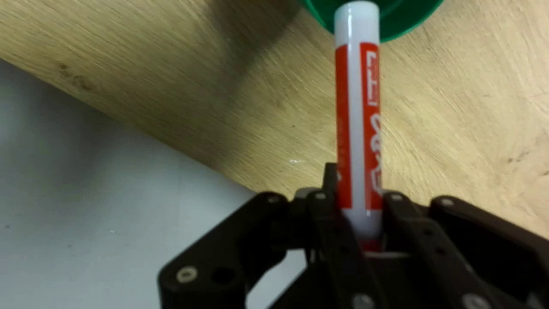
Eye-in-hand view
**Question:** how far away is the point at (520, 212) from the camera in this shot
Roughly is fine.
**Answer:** Approx. 18 inches.

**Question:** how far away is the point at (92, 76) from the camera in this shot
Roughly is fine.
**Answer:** Approx. 9 inches.

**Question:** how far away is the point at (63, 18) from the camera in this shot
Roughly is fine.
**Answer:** Approx. 8 inches.

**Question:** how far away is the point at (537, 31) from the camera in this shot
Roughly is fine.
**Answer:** Approx. 11 inches.

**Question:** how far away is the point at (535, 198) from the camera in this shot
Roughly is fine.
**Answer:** Approx. 17 inches.

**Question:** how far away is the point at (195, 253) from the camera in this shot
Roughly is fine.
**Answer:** Approx. 4 inches.

